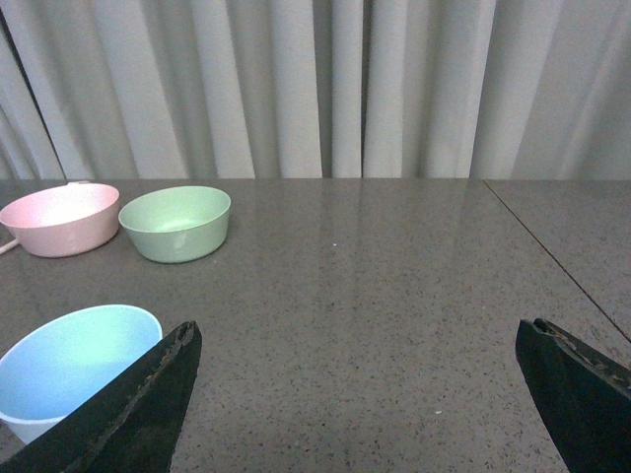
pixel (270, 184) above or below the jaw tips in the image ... above
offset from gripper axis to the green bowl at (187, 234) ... left 5.3 in, down 4.6 in
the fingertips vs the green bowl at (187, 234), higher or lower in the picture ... lower
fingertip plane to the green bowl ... 10.2 in
